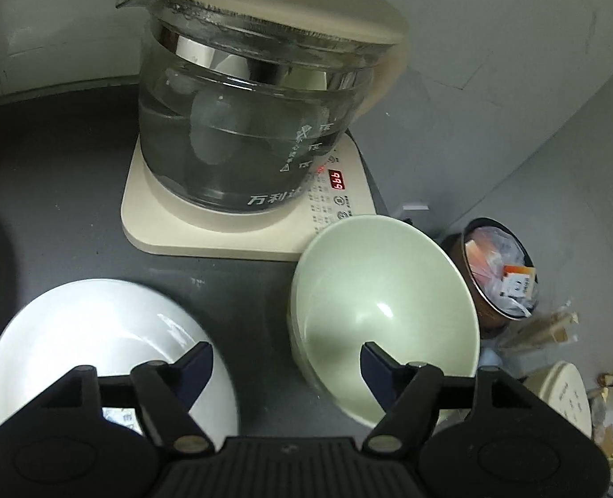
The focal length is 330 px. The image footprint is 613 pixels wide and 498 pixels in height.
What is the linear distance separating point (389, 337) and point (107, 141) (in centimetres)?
31.0

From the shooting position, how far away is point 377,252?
0.246m

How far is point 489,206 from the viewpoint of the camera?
76.8cm

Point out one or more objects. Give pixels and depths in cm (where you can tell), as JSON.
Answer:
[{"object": "dark grey worktop", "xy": [70, 160], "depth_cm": 24.0}, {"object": "pale green ceramic bowl", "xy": [385, 310], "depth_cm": 26.2}, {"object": "shallow white ceramic bowl", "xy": [105, 341], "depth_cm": 18.1}, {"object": "clear glass electric kettle", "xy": [247, 120]}]

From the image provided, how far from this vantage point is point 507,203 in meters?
0.716

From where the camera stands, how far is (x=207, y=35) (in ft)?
0.385

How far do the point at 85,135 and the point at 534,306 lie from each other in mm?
759

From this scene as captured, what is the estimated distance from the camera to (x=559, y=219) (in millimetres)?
587

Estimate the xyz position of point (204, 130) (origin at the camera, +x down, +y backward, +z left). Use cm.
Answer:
(-6.4, -16.3, 5.4)

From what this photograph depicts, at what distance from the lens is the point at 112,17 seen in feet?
0.640

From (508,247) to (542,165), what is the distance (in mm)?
238

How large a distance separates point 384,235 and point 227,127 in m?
0.136

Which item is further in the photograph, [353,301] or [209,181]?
[353,301]

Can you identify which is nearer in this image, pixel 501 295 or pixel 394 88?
pixel 394 88

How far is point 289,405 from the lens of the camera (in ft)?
0.714

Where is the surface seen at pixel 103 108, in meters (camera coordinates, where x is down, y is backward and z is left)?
(-0.143, -0.260, 0.196)

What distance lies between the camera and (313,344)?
9.50 inches

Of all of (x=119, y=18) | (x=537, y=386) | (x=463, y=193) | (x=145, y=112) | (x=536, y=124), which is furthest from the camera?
(x=463, y=193)
